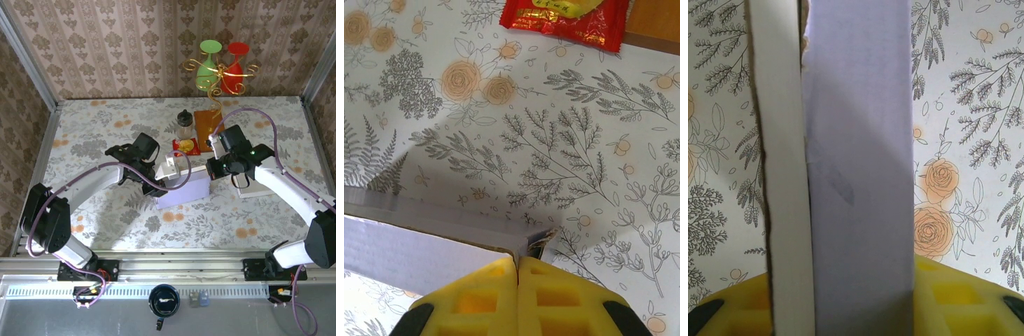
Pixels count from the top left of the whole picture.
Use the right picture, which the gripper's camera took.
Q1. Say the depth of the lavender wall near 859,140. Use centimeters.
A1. Somewhere near 6.4 cm.

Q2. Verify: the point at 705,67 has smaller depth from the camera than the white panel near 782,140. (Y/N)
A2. N

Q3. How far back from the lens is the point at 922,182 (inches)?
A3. It's roughly 8.1 in from the lens.

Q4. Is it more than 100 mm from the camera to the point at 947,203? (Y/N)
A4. Y

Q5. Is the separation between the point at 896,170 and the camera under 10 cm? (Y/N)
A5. Y

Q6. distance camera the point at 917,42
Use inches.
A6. About 8.3 in.

